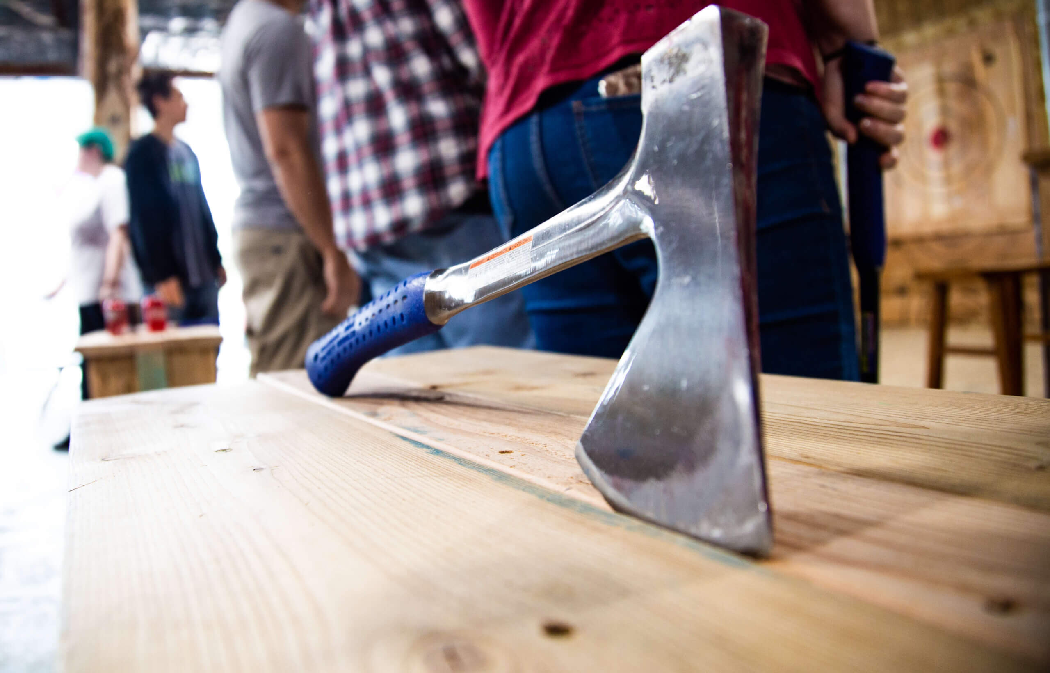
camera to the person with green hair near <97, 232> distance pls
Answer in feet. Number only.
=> 10.7
